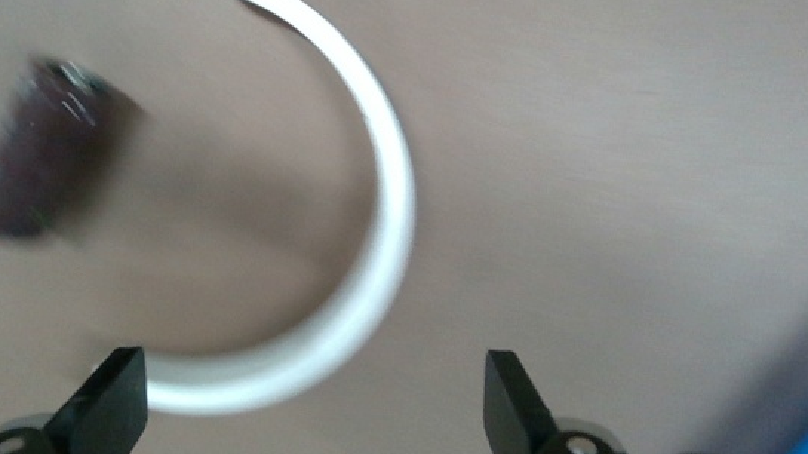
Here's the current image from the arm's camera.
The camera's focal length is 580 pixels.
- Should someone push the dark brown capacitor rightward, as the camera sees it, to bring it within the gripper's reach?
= yes
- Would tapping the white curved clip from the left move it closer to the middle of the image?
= yes
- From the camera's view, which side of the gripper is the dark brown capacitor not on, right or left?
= right
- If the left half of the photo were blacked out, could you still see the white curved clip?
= no
